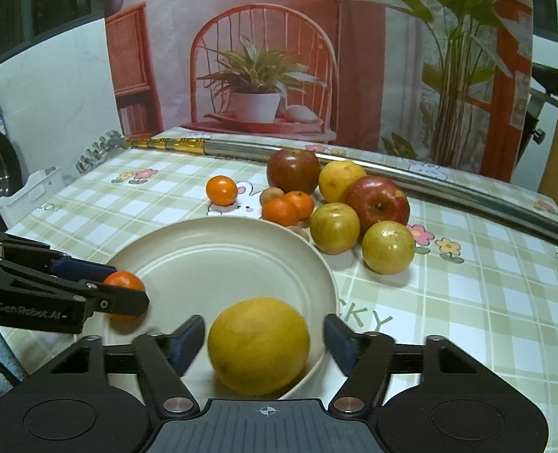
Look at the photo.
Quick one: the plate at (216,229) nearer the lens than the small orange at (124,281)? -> no
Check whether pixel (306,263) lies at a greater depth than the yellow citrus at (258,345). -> yes
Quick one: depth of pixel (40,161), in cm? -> around 111.3 centimetres
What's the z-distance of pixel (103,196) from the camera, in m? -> around 0.395 metres
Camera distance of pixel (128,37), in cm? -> around 68.8 centimetres
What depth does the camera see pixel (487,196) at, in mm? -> around 324 millimetres
